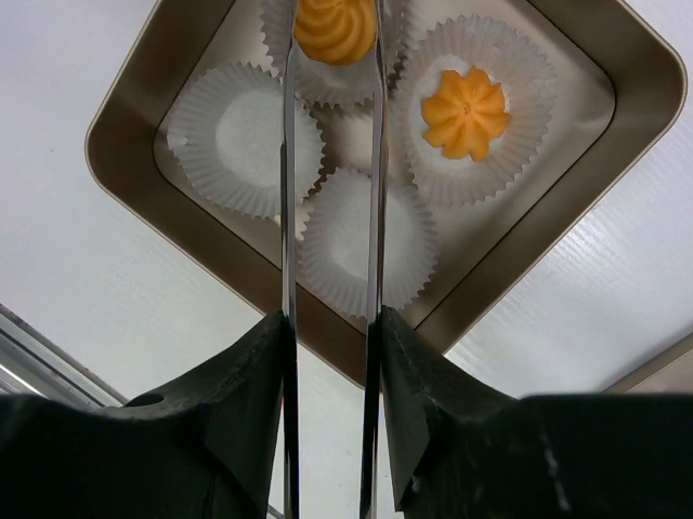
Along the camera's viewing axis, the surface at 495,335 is 0.246 m out.
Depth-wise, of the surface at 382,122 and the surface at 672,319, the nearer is the surface at 382,122.
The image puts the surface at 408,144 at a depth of 0.216 m.
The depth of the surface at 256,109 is 0.219 m.
